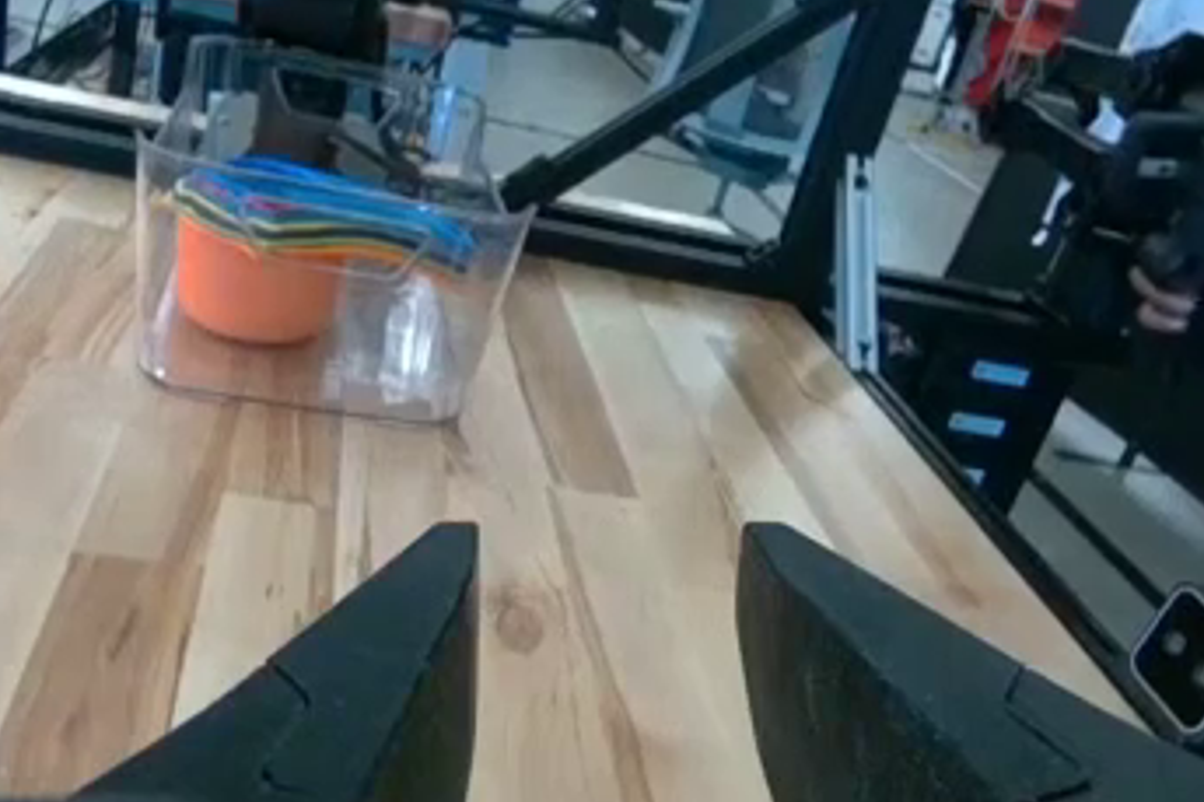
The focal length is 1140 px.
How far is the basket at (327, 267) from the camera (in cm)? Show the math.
Actual span ≈ 15.8 cm
Opposite edges: (140, 206), (514, 257)
Apparent span = √((514 − 140)² + (257 − 206)²) = 377 px
Distance = focal length × actual span / apparent span = 1140 × 15.8 / 377 = 47.8 cm
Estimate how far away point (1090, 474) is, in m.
3.174
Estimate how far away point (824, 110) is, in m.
0.765
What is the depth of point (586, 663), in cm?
39.2
